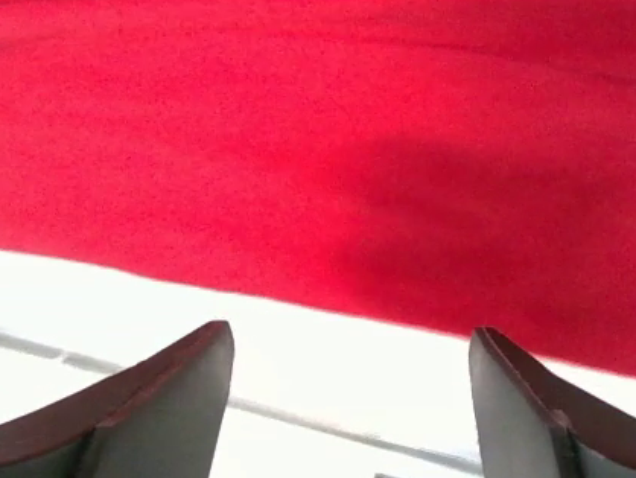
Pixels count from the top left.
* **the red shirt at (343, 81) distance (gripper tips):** 87 mm.
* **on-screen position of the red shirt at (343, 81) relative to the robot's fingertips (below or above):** Above.
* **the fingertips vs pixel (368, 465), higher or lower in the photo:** Higher.
